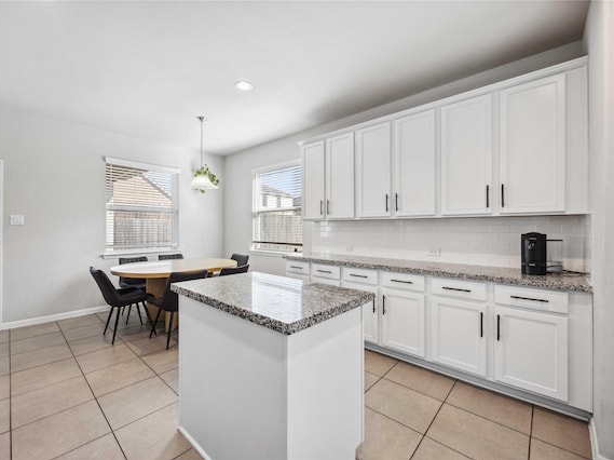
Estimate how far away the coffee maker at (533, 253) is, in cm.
223.6
